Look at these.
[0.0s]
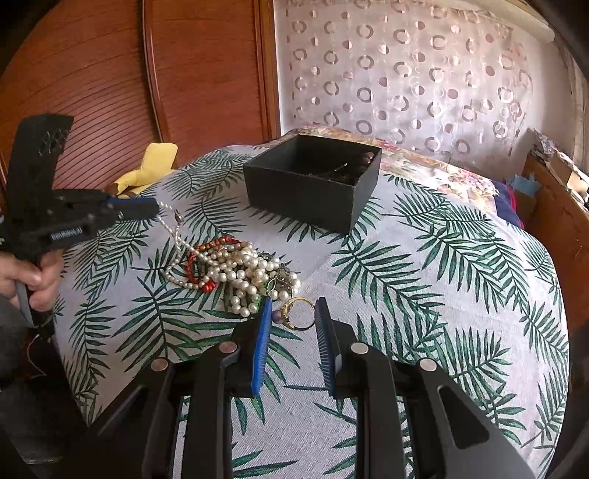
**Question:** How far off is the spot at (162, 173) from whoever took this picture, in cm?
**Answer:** 60.3

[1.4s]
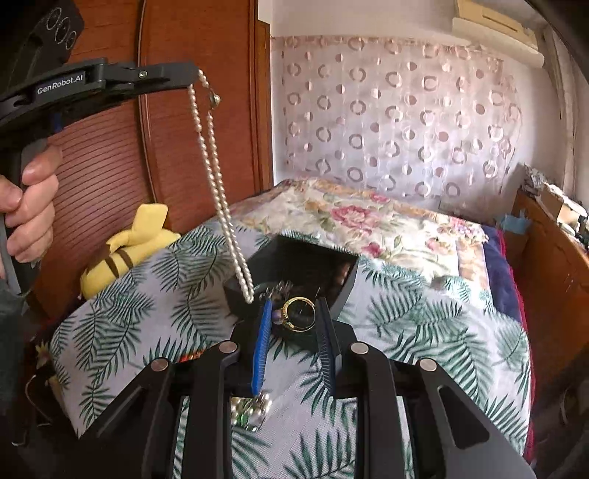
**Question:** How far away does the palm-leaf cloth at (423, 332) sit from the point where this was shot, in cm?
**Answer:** 24.4

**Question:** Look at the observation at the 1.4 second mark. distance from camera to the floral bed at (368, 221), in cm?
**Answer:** 110.1

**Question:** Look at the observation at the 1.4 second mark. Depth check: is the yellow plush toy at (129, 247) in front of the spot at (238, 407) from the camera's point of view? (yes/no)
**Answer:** No.

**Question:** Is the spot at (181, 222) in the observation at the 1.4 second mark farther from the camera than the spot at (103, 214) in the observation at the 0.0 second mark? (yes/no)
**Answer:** Yes.

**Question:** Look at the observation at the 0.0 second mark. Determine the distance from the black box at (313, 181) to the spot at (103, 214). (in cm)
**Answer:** 18.4

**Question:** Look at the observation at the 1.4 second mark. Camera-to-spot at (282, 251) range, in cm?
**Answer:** 34.4

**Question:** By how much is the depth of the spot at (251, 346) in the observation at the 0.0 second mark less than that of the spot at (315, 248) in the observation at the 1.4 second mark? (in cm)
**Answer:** 23.8

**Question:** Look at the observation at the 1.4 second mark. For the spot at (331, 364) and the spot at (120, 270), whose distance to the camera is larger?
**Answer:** spot at (120, 270)

